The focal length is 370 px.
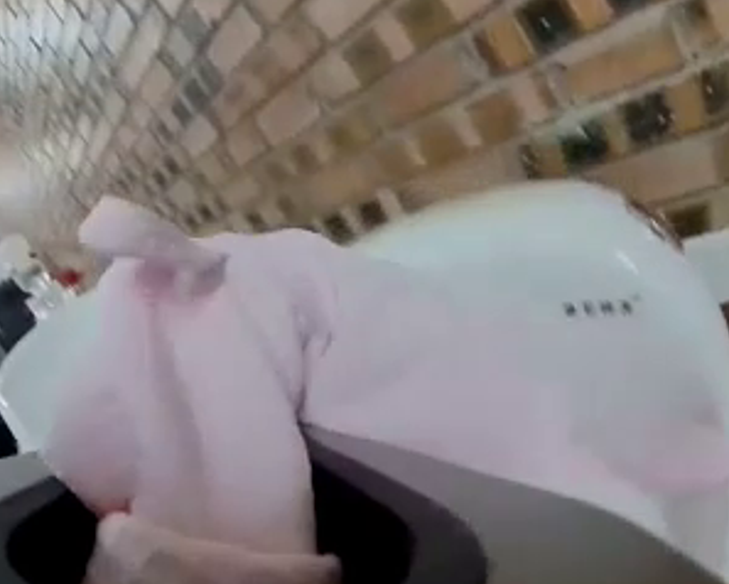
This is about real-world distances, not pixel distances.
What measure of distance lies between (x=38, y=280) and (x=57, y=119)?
1.88m

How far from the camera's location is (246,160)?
55.8 centimetres

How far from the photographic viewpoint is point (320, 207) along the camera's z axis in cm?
56.8

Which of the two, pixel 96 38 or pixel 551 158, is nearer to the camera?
pixel 551 158

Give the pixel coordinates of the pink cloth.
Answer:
(214,381)

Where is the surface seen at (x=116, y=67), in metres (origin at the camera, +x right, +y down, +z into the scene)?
(-0.437, -0.422, 0.500)

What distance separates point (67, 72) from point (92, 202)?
530mm

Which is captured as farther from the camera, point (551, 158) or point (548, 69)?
point (551, 158)

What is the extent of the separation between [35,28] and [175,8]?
524mm

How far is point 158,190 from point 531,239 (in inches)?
30.19

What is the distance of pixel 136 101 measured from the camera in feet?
1.82

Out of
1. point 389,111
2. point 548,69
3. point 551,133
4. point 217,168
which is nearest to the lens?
point 548,69

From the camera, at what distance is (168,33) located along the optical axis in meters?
0.42

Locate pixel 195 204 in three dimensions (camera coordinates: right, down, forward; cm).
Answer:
(-35.1, -18.2, 71.3)

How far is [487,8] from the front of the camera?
297 mm

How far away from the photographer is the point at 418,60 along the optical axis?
1.170ft

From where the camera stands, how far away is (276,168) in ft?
1.79

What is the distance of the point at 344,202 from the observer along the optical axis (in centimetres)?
54.3
